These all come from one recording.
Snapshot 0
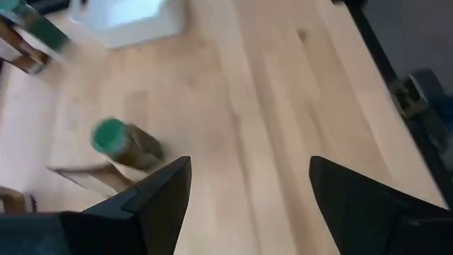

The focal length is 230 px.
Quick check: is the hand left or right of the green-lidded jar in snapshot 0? right
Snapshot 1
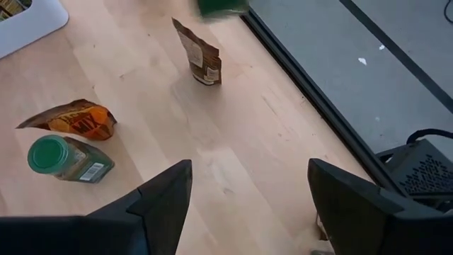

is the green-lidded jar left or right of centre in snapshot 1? left
